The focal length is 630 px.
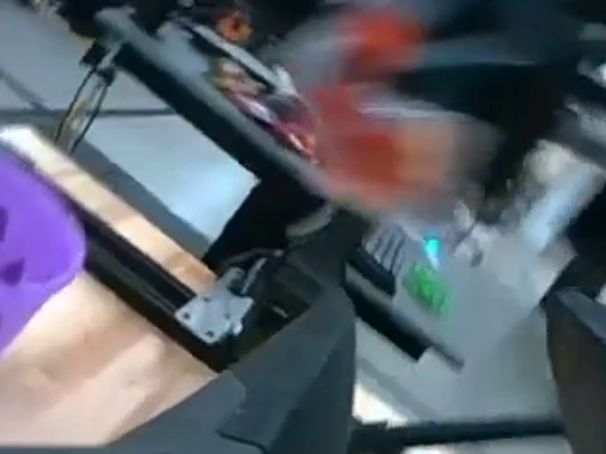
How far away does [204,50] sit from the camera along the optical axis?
1189mm

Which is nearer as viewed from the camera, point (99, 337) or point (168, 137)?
point (99, 337)

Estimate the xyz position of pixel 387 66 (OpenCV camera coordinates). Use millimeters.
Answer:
(19, -35, 134)

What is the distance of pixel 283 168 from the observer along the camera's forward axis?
974mm

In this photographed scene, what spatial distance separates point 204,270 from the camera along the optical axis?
0.839m

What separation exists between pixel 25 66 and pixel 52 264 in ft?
10.715

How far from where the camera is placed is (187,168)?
3.559 metres

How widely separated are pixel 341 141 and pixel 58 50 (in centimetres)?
413.4

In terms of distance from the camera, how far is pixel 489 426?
2.052ft

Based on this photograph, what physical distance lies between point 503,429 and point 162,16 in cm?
82.0

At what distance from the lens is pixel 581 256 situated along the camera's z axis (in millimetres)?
197

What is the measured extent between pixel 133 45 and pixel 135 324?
20.50 inches

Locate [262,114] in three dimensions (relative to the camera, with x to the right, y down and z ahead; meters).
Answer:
(-0.064, -0.187, 1.053)

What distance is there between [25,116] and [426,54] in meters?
3.080

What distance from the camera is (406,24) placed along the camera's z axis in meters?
0.157

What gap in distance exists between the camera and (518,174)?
183mm

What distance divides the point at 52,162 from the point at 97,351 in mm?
321

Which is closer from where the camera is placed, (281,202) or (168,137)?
(281,202)

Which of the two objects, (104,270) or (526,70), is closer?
(526,70)

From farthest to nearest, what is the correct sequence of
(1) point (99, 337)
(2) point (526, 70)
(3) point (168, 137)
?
(3) point (168, 137) > (1) point (99, 337) > (2) point (526, 70)

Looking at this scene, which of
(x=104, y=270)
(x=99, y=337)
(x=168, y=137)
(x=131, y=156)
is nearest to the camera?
(x=99, y=337)

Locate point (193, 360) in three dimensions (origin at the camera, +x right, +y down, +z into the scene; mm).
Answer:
(-109, 136, 665)

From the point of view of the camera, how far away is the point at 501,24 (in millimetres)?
171
